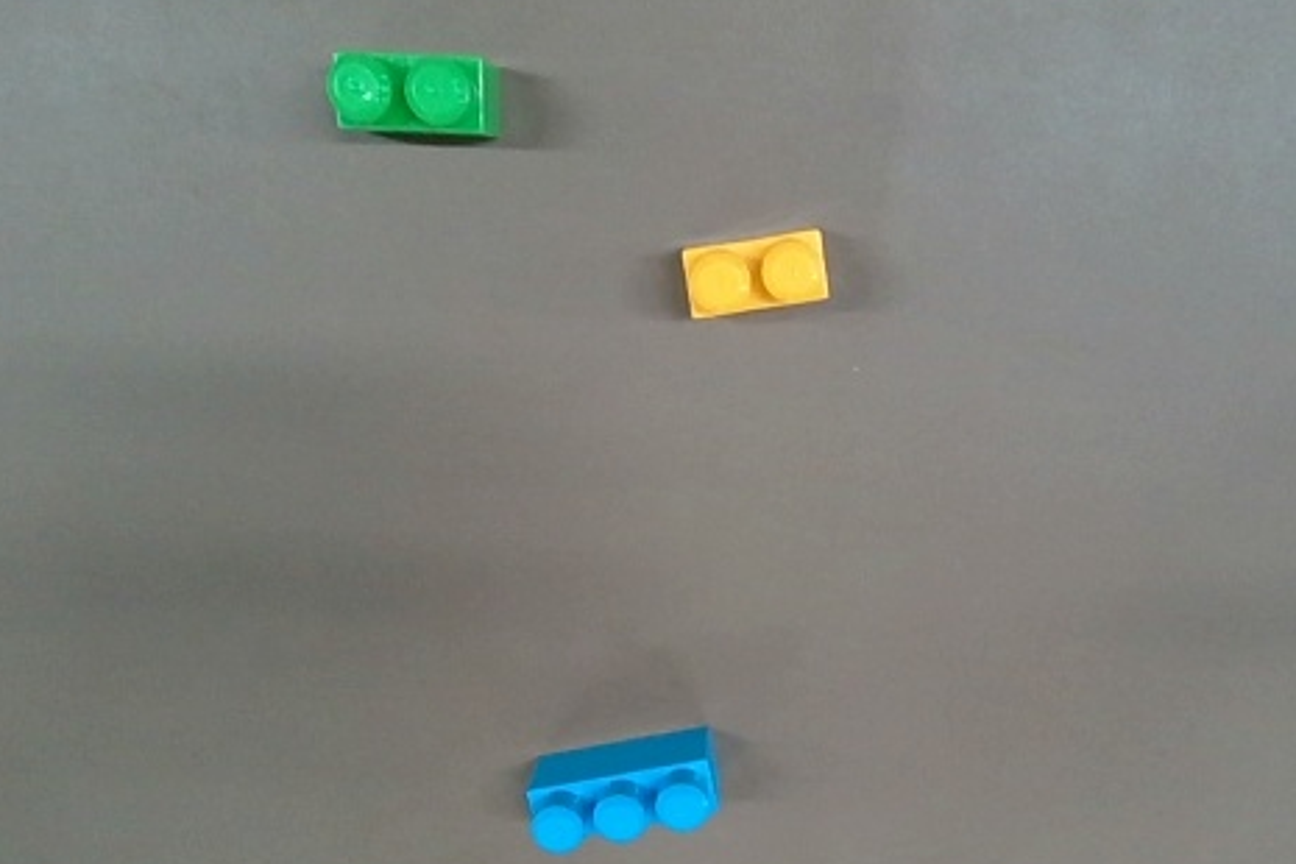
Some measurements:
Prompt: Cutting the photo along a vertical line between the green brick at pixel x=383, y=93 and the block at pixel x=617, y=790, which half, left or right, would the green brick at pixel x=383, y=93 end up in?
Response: Left

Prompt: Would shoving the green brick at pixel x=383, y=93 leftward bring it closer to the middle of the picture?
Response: No

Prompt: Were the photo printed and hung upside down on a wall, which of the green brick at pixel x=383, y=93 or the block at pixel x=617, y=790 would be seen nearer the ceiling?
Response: The block

